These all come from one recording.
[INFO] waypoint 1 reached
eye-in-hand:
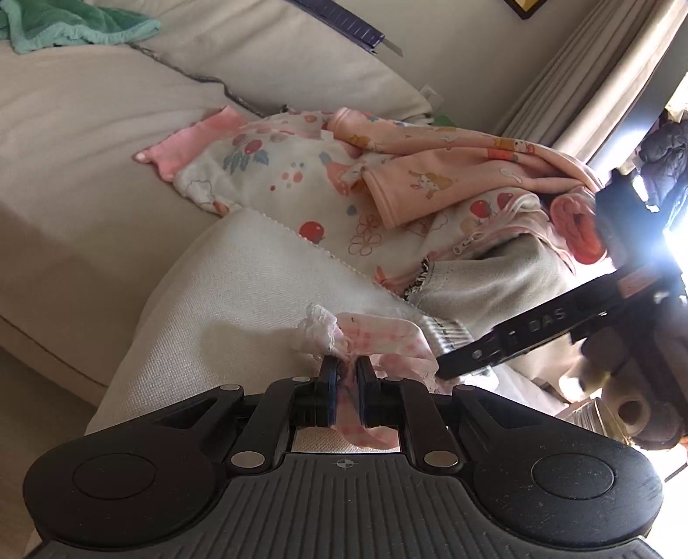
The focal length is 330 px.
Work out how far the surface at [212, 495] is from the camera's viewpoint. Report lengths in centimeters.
Its depth is about 4.6 cm.
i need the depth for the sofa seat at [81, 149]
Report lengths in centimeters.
24.6 cm from the camera.
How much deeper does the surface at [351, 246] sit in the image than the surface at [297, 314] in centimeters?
It's 15.1 cm deeper.
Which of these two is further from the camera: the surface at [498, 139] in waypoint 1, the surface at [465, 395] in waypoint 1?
It would be the surface at [498, 139] in waypoint 1.
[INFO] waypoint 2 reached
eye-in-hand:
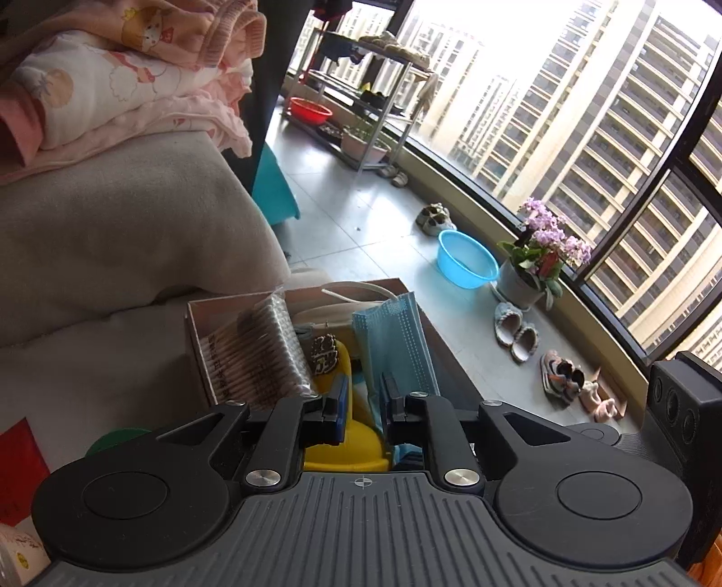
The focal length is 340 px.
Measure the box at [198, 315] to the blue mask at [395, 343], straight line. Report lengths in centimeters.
My estimate is 13.6 cm.
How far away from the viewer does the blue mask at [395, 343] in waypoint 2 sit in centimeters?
It's about 21.3 cm away.
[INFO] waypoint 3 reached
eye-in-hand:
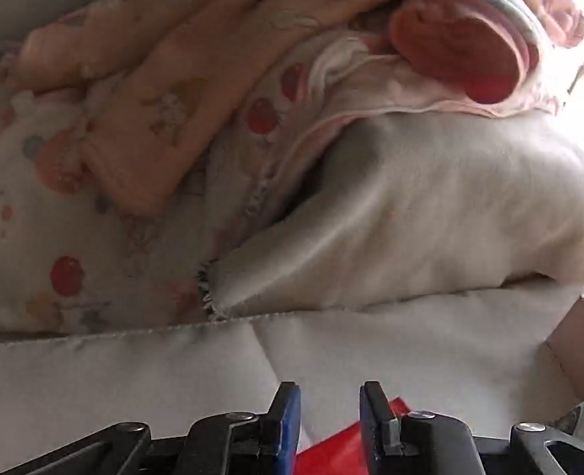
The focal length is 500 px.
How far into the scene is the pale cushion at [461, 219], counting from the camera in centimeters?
Depth: 29.5 cm.
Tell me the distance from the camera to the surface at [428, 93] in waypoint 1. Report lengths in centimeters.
The depth is 90.6 cm.
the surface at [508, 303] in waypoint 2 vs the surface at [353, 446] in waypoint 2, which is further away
the surface at [508, 303] in waypoint 2
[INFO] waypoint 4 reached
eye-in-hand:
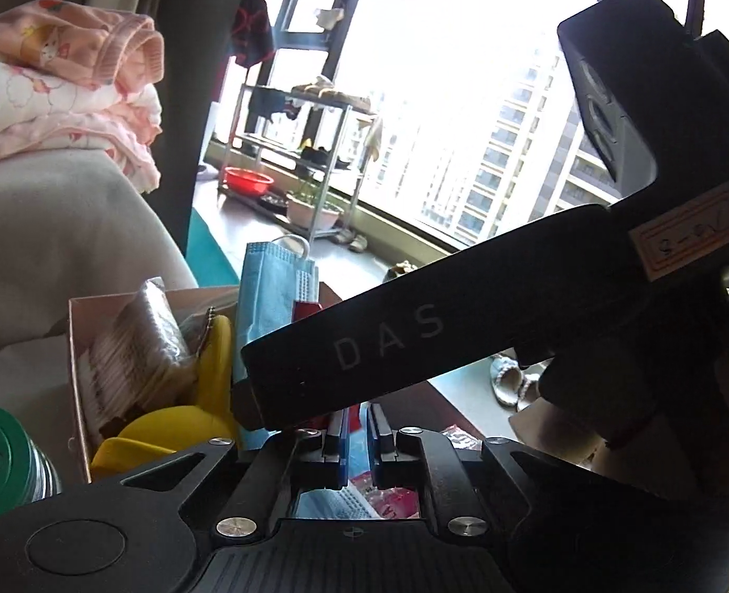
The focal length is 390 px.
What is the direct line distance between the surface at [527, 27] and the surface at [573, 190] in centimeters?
Around 92.5 cm.
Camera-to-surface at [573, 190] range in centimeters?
Estimated at 171.6 cm.
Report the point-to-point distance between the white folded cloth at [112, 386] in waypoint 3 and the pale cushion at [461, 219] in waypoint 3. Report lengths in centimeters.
About 22.1 cm apart.
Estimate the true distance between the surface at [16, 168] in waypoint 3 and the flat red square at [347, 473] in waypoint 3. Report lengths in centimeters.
approx 30.0 cm
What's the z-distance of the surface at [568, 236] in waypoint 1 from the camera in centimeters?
Approximately 29.0 cm.
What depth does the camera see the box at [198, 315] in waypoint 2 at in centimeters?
It's about 21.5 cm away.
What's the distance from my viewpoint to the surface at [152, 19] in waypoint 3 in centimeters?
Looks like 36.0 cm.
